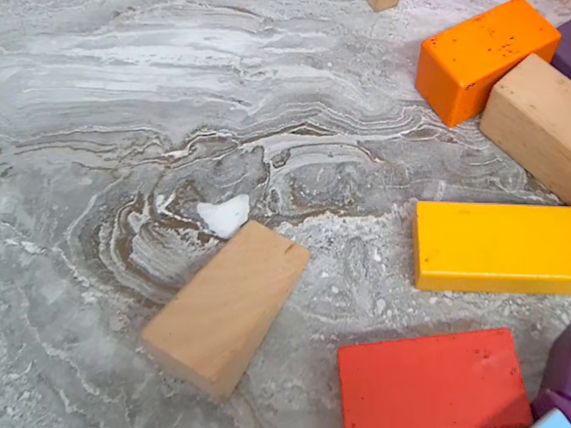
Which lies at a shorter distance from the camera: the spot at column 542, row 118 or the spot at column 381, row 407?
spot at column 381, row 407

what is distance of the spot at column 386, row 141 to the camera
Answer in mm.
256

distance camera the spot at column 391, row 218
Answer in mm.
239

What's the straight distance from the spot at column 1, row 342 over to the spot at column 510, row 298? Answer in mm.
186

Estimate, in the real 3D scene, the distance from the spot at column 542, row 118 to the spot at column 391, row 218. Answer in mm.
72

What's the distance from my viewpoint to the spot at column 510, row 298? Answer in mm.
220

